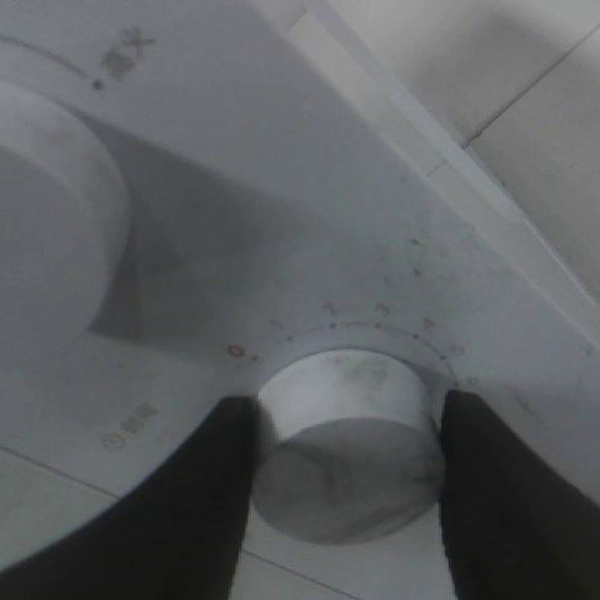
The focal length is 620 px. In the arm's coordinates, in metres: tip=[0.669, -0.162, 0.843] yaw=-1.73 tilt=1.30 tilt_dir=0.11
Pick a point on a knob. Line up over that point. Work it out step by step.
Knob: pixel (36, 209)
Where the gripper would land: (344, 437)
Offset right in the picture ≈ 0.010 m, after correcting for the viewing angle (in raw pixels, the point is left of the landing spot)
Offset up in the picture ≈ -0.003 m
Picture right, in the arm's axes = (cos(yaw), sin(yaw)) = (cos(-1.73), sin(-1.73)) = (-0.159, -0.987)
Picture up, in the arm's axes = (-sin(yaw), cos(yaw)) = (0.987, -0.159)
Move = offset right · picture right + offset up · picture up = 0.010 · (-0.159, -0.987) + (-0.003) · (0.987, -0.159) = (-0.005, -0.009) m
New position = tip + move = (0.669, -0.162) + (-0.005, -0.009) = (0.664, -0.171) m
Distance to move = √((-0.005)² + (-0.009)²) = 0.010 m
Already lined up (within 0.02 m)? 0.010 < 0.02, so yes
